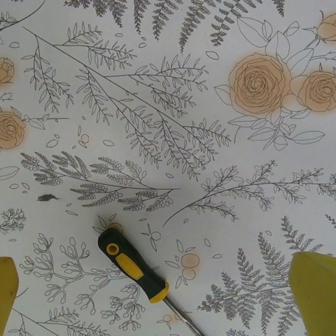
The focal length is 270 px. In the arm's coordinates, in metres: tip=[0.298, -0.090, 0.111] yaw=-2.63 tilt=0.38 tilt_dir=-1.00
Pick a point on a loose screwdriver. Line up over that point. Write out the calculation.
Loose screwdriver: pixel (131, 269)
Spot straight below the gripper: (155, 206)
Offset right in the image ≈ -0.018 m
Offset up in the image ≈ -0.039 m
Image right, in the arm's axes = (cos(yaw), sin(yaw)) = (cos(-2.63), sin(-2.63)) = (-0.872, -0.490)
Image up, in the arm's axes = (-sin(yaw), cos(yaw)) = (0.490, -0.872)
Move = offset right · image right + offset up · image up = -0.018 · (-0.872, -0.490) + (-0.039) · (0.490, -0.872) = (-0.003, 0.043) m
New position = tip + move = (0.298, -0.090) + (-0.003, 0.043) = (0.295, -0.047) m
Distance to move = √((-0.003)² + 0.043²) = 0.043 m
Lined up already (within 0.02 m)? 0.043 ≥ 0.02, so no
